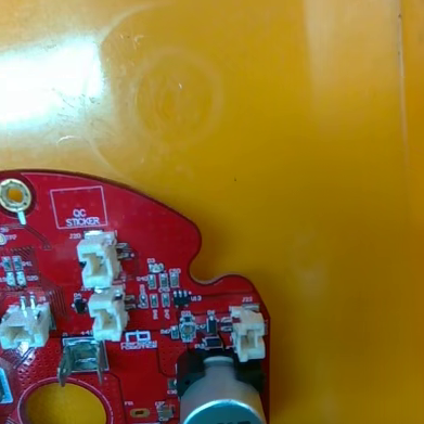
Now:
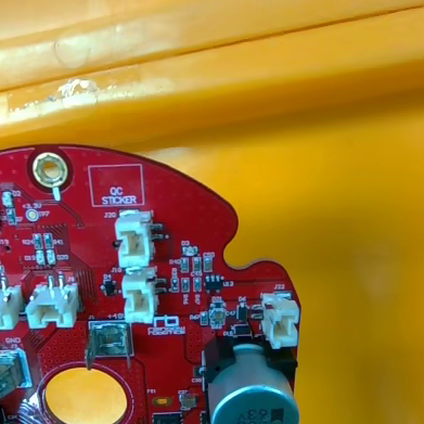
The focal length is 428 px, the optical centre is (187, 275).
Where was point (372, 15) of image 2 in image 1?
out of view
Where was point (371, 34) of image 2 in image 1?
out of view
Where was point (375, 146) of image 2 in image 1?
out of view
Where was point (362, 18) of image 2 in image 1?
out of view
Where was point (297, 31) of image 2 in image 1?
out of view
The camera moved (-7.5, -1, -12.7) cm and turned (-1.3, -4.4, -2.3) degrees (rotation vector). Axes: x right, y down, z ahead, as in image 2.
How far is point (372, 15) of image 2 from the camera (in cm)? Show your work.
Match in image 1: out of view, so can't triangulate
Depth by eye ≈ 13.2 cm
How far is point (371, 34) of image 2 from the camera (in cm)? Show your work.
Match in image 1: out of view, so can't triangulate
Depth by eye ≈ 13.3 cm
